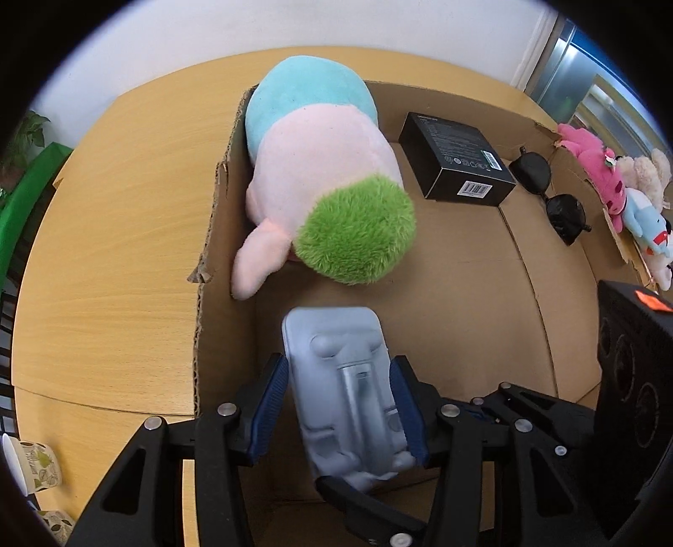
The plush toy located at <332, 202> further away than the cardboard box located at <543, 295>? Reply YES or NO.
NO

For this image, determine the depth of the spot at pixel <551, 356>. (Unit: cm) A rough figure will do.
roughly 18 centimeters

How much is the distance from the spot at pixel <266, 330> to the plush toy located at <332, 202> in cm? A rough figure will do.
roughly 10 centimeters

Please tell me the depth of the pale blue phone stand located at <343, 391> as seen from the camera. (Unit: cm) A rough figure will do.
roughly 13 centimeters

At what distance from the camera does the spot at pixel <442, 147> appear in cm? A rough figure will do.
roughly 20 centimeters

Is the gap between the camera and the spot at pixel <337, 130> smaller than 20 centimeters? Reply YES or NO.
YES

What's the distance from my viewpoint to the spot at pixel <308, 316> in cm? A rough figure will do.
roughly 15 centimeters

